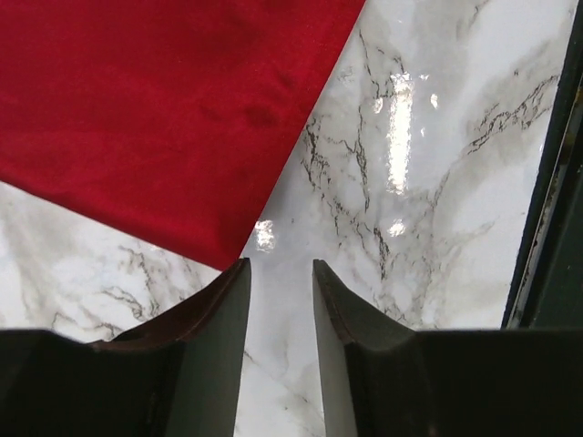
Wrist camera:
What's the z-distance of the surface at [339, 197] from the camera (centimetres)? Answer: 16.6cm
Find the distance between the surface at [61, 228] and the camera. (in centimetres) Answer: 17.8cm
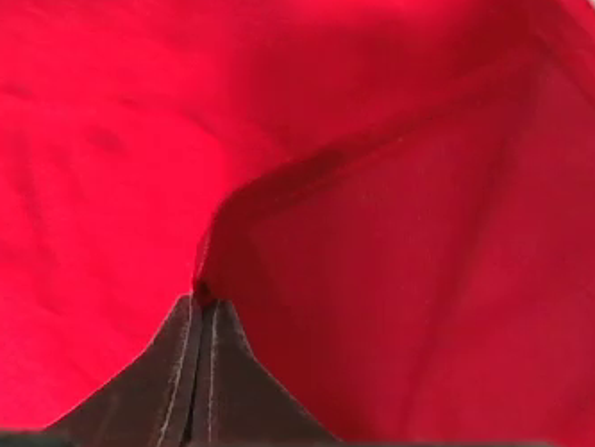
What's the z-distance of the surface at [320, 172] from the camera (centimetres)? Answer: 19.9cm
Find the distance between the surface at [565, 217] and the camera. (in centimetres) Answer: 18.8cm
